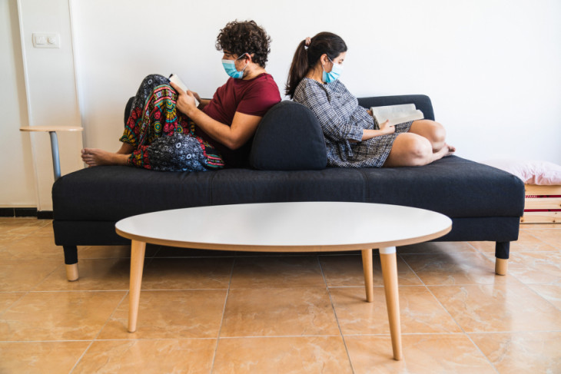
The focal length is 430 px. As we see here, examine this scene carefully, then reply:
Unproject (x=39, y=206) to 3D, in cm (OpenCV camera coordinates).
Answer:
(-158, 13, 282)

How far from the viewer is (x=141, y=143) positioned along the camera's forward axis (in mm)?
1978

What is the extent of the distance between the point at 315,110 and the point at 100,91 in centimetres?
150

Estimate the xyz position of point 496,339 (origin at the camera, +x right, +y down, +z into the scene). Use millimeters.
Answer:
(641, 455, 1278)

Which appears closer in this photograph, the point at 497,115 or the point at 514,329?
the point at 514,329

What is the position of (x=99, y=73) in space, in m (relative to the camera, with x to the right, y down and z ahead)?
(-1.13, -0.71, 2.69)

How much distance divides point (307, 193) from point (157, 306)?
71 cm

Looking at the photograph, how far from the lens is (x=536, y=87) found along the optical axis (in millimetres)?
2814

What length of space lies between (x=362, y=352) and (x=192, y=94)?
149cm

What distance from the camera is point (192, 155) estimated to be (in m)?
1.86

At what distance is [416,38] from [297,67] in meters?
1.00

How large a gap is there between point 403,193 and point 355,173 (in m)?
0.21

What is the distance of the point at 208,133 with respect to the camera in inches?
77.5

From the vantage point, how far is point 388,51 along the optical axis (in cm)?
271

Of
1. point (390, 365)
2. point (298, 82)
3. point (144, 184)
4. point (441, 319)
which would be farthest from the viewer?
point (298, 82)

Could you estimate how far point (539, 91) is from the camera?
2.82m

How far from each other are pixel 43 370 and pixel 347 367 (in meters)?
0.81

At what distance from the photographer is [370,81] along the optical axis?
2.75m

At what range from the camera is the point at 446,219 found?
126 centimetres

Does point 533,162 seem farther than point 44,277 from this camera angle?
Yes

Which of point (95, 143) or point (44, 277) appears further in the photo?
point (95, 143)

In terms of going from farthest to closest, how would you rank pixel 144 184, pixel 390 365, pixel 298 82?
pixel 298 82, pixel 144 184, pixel 390 365

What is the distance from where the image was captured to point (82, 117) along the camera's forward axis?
2717 mm
